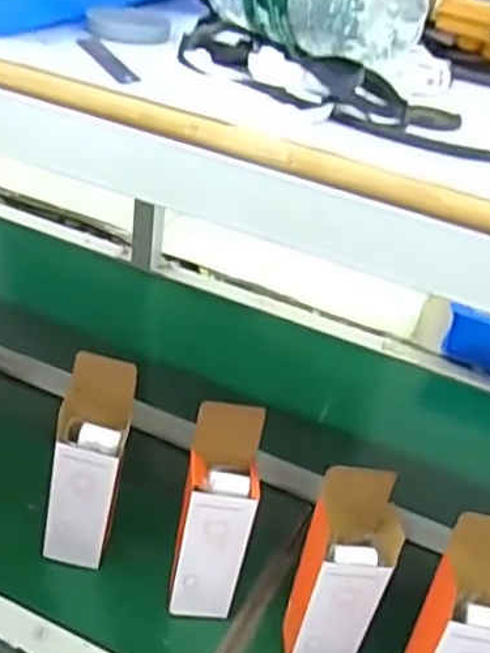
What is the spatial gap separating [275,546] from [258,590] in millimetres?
66

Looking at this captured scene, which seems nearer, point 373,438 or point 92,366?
point 92,366

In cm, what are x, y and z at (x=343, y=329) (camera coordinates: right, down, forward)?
(16.1, 0.8, 126.9)

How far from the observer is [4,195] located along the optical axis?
1516 millimetres

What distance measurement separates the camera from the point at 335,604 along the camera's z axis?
2.244 feet

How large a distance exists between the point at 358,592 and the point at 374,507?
0.08m

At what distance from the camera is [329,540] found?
2.169 feet

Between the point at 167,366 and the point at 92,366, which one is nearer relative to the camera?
the point at 92,366

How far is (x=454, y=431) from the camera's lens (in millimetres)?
1428

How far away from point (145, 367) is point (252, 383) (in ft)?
0.71

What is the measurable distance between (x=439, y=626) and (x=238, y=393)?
0.92 meters

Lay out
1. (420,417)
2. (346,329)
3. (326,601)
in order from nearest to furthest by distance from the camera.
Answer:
(326,601)
(346,329)
(420,417)

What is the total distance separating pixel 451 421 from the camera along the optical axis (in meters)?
1.41

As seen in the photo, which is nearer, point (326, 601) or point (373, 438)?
point (326, 601)

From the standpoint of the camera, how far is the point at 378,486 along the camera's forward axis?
674 millimetres

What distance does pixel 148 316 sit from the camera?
142.2 centimetres

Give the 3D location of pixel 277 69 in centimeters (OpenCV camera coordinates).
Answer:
(1.8, -14.6, 45.6)

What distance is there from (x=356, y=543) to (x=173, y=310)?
78.4cm

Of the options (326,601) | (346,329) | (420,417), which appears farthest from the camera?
(420,417)

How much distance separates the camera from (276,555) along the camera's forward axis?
33.68 inches

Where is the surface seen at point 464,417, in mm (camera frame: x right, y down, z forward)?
(400, 169, 1397)

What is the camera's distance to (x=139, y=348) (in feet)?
4.82

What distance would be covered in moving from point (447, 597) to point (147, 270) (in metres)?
0.86
